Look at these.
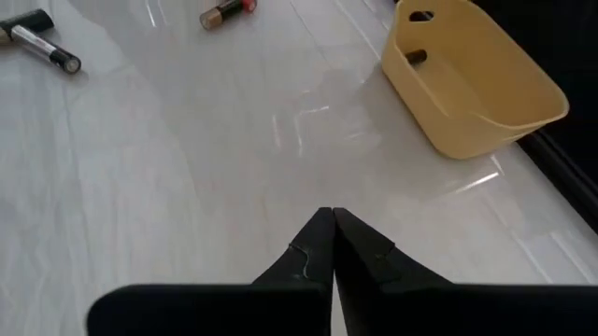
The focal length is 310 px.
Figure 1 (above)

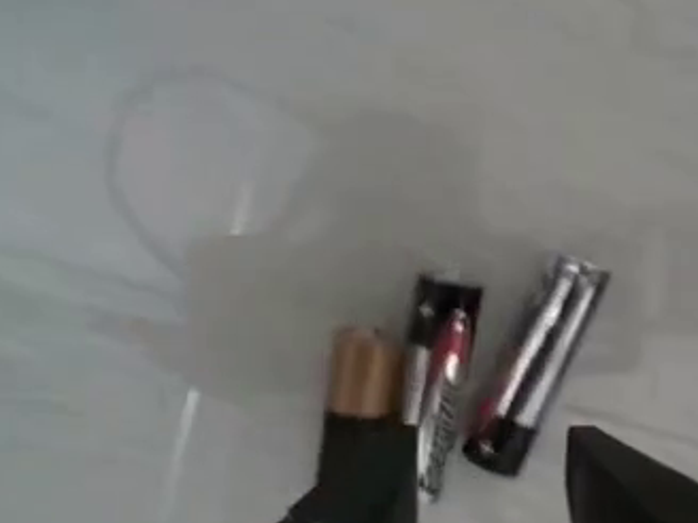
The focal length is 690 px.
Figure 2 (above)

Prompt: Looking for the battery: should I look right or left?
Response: Right.

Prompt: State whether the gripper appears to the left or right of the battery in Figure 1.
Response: Right.

